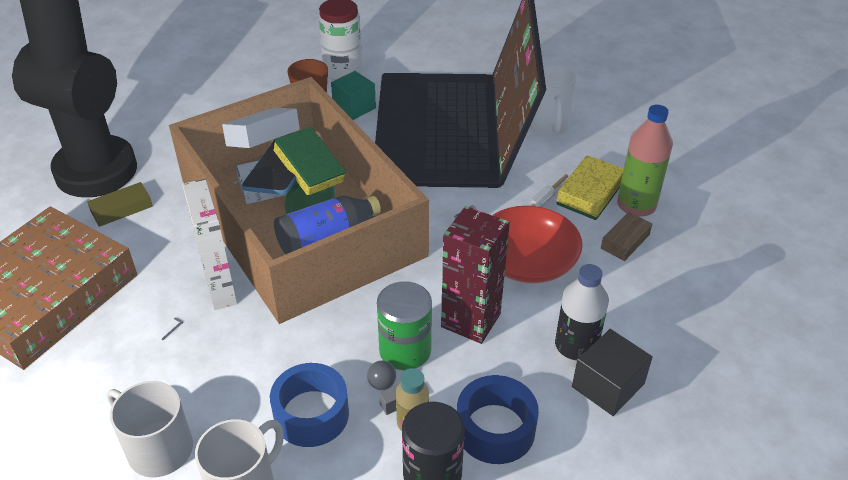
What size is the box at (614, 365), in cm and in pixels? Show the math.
True span ≈ 9.4 cm
Edge pixels: (591, 399), (631, 342)
Span in pixels = √((631 - 591)² + (399 - 342)²) = 70 px
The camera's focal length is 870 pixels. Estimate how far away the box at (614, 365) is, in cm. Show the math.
Distance = focal length · true span / span in pixels = 870 · 9.4 / 70 = 116.8 cm
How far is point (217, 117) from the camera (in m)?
1.452
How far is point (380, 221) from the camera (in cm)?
126.3
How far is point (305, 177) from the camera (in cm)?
133.2
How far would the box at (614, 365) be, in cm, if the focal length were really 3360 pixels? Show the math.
Distance = focal length · true span / span in pixels = 3360 · 9.4 / 70 = 451.2 cm
